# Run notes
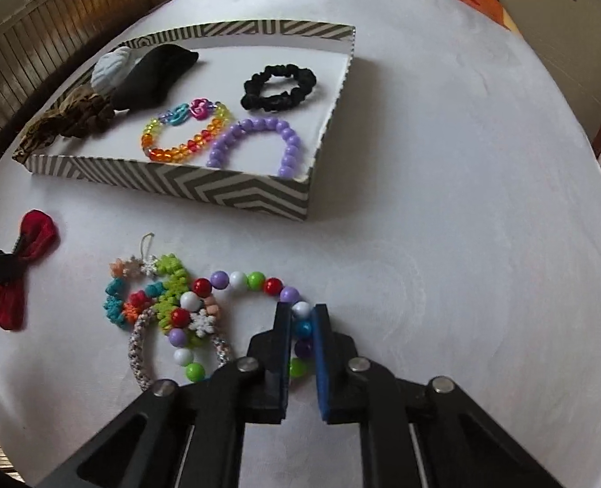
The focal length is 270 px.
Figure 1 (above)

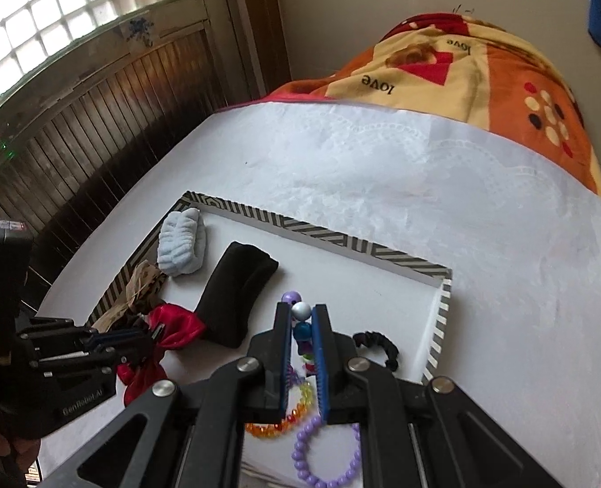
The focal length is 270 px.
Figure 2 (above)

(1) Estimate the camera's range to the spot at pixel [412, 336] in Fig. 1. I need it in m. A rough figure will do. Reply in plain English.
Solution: 0.13 m from the camera.
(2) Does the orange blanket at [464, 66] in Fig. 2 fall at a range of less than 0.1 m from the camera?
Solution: no
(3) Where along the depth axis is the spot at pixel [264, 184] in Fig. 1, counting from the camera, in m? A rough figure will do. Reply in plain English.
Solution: 0.12 m.
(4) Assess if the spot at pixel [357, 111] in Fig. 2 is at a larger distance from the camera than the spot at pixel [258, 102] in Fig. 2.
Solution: no
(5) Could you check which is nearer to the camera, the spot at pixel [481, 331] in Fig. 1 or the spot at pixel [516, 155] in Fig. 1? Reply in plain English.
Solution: The spot at pixel [481, 331] in Fig. 1, I think.
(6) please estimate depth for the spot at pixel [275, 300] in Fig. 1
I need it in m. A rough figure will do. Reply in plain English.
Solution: Its depth is about 0.13 m.
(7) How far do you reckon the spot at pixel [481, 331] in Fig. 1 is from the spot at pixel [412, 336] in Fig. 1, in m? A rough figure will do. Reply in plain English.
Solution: It's about 0.05 m.
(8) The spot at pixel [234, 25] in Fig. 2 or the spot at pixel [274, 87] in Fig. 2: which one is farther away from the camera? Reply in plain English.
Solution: The spot at pixel [274, 87] in Fig. 2 is deeper.
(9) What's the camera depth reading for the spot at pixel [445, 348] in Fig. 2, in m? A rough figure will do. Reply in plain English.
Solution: 0.22 m, roughly.
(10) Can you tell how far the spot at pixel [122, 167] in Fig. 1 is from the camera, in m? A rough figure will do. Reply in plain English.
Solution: I'd estimate 0.14 m.
